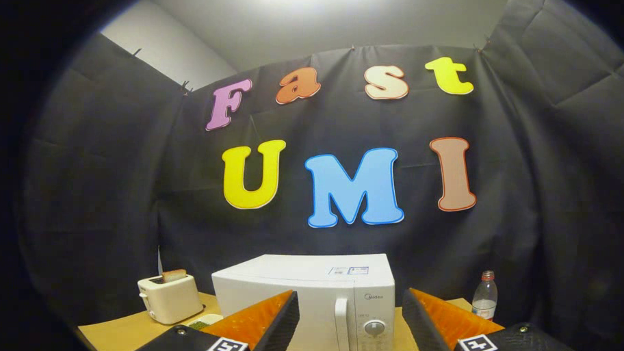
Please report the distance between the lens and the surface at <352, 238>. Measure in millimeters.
Close to 742 millimeters.
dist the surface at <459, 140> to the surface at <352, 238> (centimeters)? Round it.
Just about 58 centimeters.
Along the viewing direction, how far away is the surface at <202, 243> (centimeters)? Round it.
Looks like 89 centimeters.
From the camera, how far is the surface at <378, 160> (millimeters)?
Looks like 780 millimeters.
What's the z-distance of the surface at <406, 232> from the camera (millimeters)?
682 millimeters, roughly.
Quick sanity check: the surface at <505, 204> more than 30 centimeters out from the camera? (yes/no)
Yes
